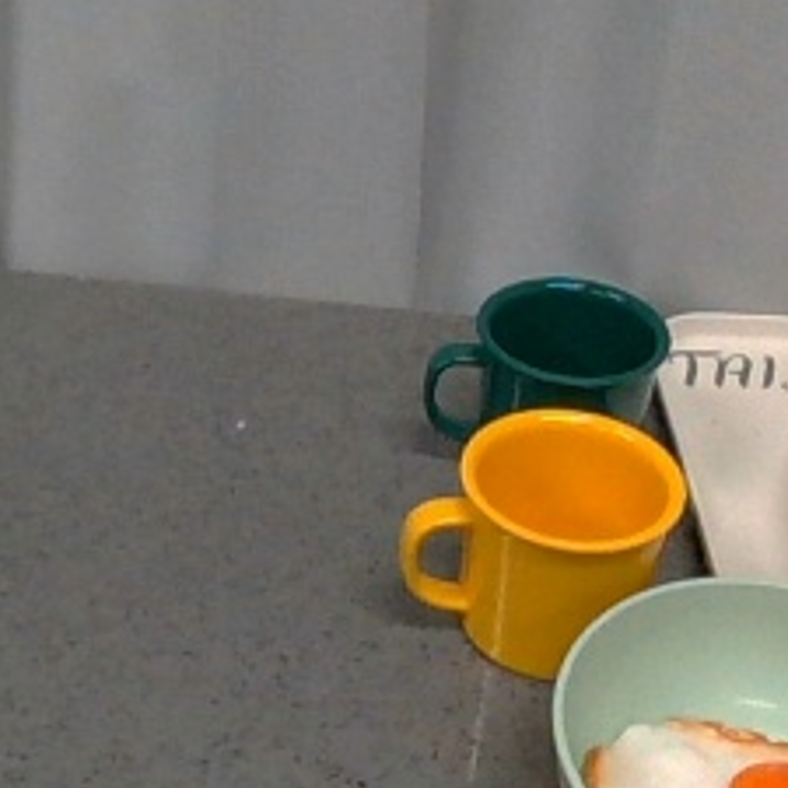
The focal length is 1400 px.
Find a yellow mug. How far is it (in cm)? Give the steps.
Pixel: (551, 569)
Edge pixels: (463, 626), (630, 428)
Size in the image = √((630 − 463)² + (626 − 428)²) = 259 px
Actual size ≈ 9.2 cm
Depth = focal length × actual size ÷ size in the image = 1400 × 9.2 ÷ 259 = 49.7 cm
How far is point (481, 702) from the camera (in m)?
0.480
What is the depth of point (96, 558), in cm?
53.6
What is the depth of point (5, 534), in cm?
54.7
